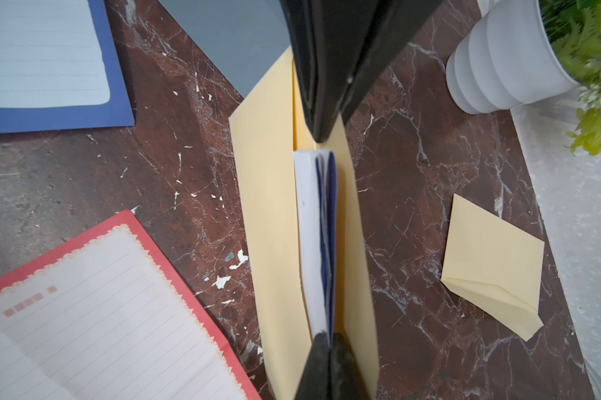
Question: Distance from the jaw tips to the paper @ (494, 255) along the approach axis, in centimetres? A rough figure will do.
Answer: 22 centimetres or so.

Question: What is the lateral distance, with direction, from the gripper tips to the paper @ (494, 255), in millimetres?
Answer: About 240 millimetres right.

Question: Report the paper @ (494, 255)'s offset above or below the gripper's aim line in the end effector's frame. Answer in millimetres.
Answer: You'd move 124 millimetres down.

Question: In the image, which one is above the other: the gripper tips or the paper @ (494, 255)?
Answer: In the image, the paper @ (494, 255) is above the gripper tips.

